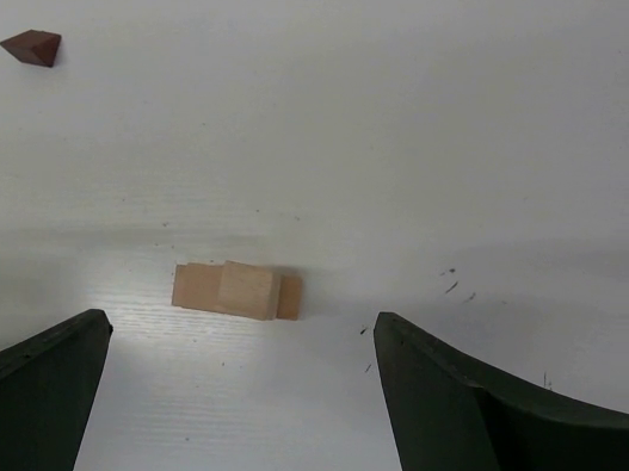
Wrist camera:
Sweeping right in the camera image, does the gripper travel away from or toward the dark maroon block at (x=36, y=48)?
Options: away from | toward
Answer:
away from
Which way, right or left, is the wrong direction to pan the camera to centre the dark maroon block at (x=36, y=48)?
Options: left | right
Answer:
right
